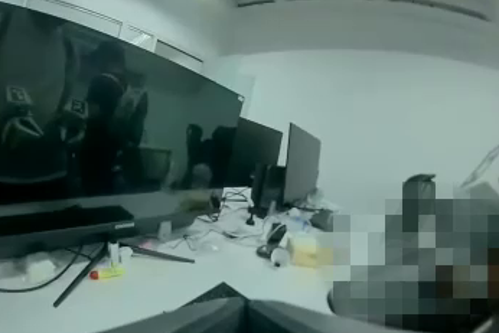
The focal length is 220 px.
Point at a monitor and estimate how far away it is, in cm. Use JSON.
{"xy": [303, 150], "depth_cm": 112.3}
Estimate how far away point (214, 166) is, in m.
0.609
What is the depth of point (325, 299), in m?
0.492
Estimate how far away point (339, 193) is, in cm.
240.6
